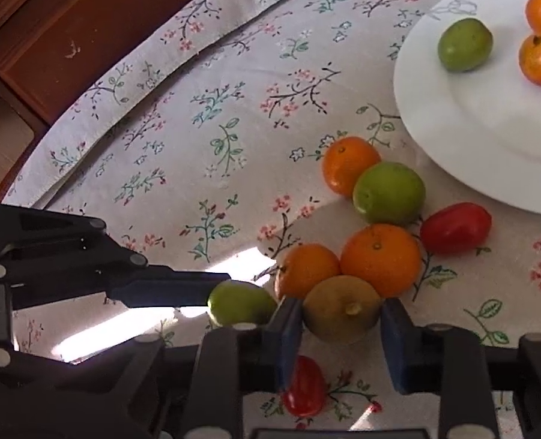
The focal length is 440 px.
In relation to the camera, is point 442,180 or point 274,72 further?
point 274,72

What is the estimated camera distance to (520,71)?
0.209 metres

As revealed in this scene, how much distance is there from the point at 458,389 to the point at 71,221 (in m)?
0.171

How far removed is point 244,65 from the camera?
33.8 centimetres

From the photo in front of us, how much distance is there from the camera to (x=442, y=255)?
18.5 centimetres

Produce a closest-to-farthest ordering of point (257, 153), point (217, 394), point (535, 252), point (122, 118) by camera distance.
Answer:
point (217, 394)
point (535, 252)
point (257, 153)
point (122, 118)

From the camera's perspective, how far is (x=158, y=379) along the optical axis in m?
0.085

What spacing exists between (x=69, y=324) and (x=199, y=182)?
13.5cm

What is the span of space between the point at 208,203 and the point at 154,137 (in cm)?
11.0

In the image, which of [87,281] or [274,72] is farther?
[274,72]

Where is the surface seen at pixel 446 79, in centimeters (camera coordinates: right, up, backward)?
(9.7, 7.9, -22.7)

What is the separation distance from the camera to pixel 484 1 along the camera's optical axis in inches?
9.57

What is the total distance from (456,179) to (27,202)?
0.354 metres

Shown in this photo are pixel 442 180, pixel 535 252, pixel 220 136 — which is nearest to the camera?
pixel 535 252

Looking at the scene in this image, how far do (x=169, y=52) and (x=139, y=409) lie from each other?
346 mm

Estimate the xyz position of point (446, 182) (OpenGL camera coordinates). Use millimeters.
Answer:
(84, 18, -201)

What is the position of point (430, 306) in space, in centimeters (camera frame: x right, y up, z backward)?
(6.6, -3.7, -17.7)

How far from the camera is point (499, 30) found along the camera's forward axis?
0.230 metres

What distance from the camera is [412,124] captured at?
215 mm

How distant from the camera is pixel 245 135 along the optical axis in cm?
28.9

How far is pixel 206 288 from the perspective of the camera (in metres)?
0.195

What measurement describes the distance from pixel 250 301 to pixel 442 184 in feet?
0.346
